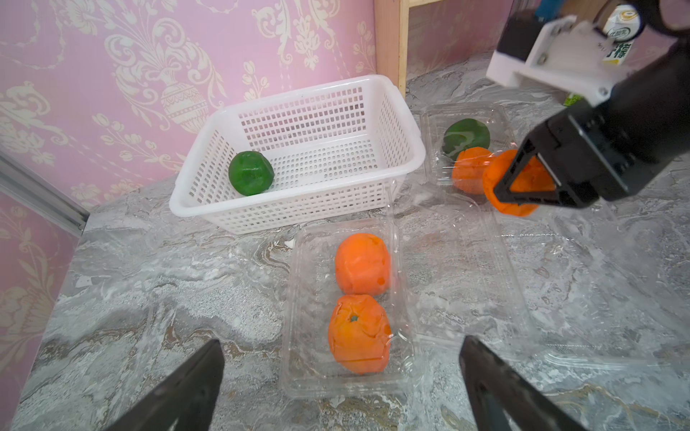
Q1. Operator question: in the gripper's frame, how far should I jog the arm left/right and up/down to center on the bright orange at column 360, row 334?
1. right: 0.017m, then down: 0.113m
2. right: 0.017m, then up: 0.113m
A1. 1

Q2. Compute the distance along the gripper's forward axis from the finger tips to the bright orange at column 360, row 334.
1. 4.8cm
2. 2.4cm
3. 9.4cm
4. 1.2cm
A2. 3

